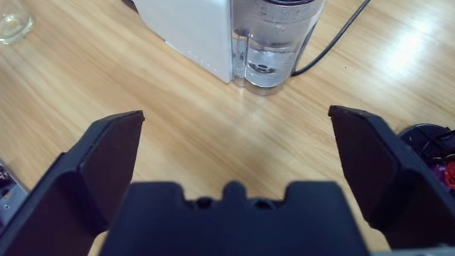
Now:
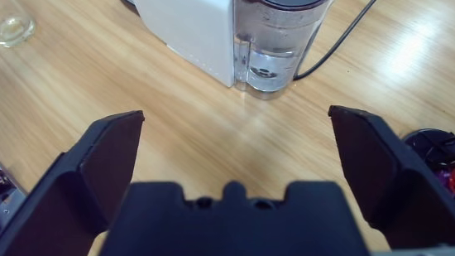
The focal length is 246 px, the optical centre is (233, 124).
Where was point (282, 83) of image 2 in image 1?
[280, 78]
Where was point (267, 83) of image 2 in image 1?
[265, 78]
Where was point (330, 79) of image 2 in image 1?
[328, 75]
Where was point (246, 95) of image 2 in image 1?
[245, 91]
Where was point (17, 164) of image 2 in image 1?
[17, 160]
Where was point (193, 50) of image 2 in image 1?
[191, 46]
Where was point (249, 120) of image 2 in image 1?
[248, 116]
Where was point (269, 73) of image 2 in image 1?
[267, 68]
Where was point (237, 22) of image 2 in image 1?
[235, 18]
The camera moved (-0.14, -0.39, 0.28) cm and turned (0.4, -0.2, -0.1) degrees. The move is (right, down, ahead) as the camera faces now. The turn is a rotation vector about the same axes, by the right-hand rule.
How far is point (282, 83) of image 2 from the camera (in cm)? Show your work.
Match in image 1: (280, 78)
Lens distortion: small
With the camera's turn undone = (280, 78) rotated by (-0.4, 0.2, 0.1) degrees = (281, 80)
Disparity in y = 80 - 83 = -3 px, too small to triangulate
Depth by eye: about 31.2 cm
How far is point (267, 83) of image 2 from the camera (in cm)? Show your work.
Match in image 1: (265, 78)
Lens distortion: small
With the camera's turn undone = (265, 78) rotated by (-0.4, 0.2, 0.1) degrees = (266, 80)
Disparity in y = 80 - 83 = -3 px, too small to triangulate
Depth by eye: about 30.9 cm
